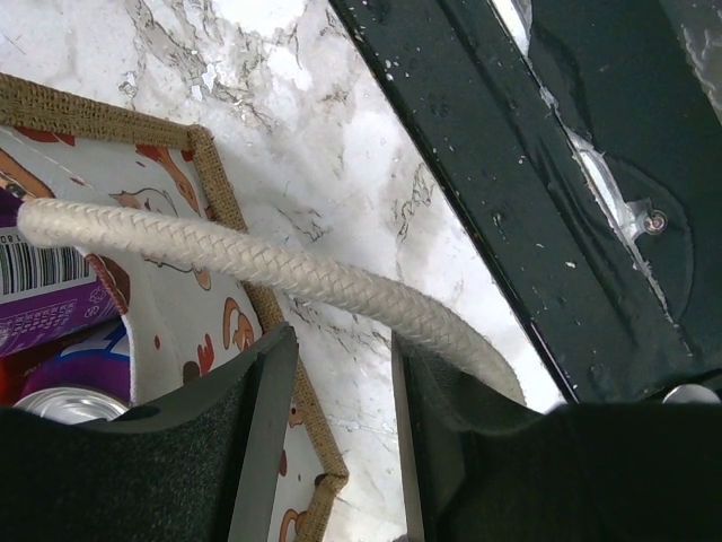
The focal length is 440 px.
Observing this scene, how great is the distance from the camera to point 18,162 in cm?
10.6

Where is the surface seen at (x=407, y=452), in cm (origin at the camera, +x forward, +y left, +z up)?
(10.5, -1.0, -4.2)

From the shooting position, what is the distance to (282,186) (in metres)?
0.239

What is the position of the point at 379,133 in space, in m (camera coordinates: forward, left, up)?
(0.230, -0.007, 0.074)

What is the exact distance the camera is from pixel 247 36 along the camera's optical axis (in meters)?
0.228

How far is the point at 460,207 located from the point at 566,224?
55mm

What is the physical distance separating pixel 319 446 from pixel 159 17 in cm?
25.2

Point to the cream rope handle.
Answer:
(226,255)

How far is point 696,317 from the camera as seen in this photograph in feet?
0.739

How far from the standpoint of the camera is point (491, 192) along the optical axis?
23.0 cm

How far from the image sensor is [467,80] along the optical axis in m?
0.221

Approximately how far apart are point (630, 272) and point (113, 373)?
9.32 inches

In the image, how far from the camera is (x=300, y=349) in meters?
0.254

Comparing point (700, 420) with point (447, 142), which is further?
point (447, 142)

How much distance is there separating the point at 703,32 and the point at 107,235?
0.860ft

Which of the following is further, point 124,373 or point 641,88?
point 641,88

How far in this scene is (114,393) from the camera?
0.141m

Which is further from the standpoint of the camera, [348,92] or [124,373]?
[348,92]
